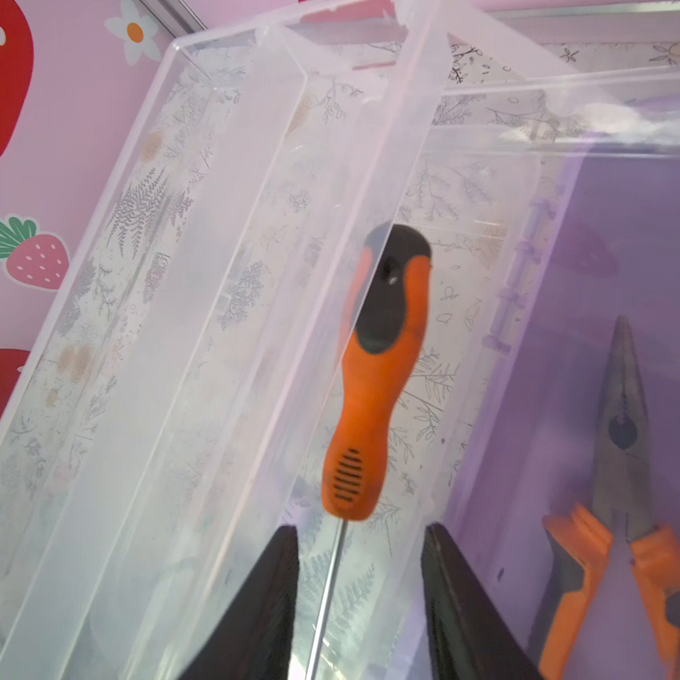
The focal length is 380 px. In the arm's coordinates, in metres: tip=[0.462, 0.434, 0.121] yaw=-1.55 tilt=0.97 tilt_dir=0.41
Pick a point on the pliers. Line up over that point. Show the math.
Pliers: pixel (579, 534)
Going straight down, the gripper lands at: (459, 526)
Offset right in the picture: about 0.049 m
Offset up in the picture: about 0.000 m
Picture right, in the arm's axes = (cos(yaw), sin(yaw)) = (cos(-1.55), sin(-1.55)) = (0.021, -1.000)
Picture up, in the arm's axes = (-sin(yaw), cos(yaw)) = (1.000, 0.021)
Move = offset right * picture right + offset up * picture up = 0.049 * (0.021, -1.000) + 0.000 * (1.000, 0.021) = (0.001, -0.049) m
Target = tip + move = (0.462, 0.434) + (0.001, -0.049) = (0.463, 0.385) m
Distance to move = sqrt(0.001^2 + (-0.049)^2) = 0.049 m
Lined up to begin with (within 0.02 m)? 0.049 >= 0.02, so no
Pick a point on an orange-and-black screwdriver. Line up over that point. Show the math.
Orange-and-black screwdriver: pixel (390, 326)
Going straight down, the gripper lands at: (459, 526)
Offset right in the picture: about 0.008 m, after correcting for the viewing angle (in raw pixels, the point is left of the landing spot)
Offset up in the picture: about 0.058 m
Picture right, in the arm's axes = (cos(yaw), sin(yaw)) = (cos(-1.55), sin(-1.55)) = (0.021, -1.000)
Picture up, in the arm's axes = (-sin(yaw), cos(yaw)) = (1.000, 0.021)
Move = offset right * picture right + offset up * picture up = 0.008 * (0.021, -1.000) + 0.058 * (1.000, 0.021) = (0.058, -0.007) m
Target = tip + move = (0.462, 0.434) + (0.058, -0.007) = (0.520, 0.427) m
Distance to move = sqrt(0.058^2 + (-0.007)^2) = 0.058 m
Lined up to begin with (within 0.02 m)? 0.058 >= 0.02, so no
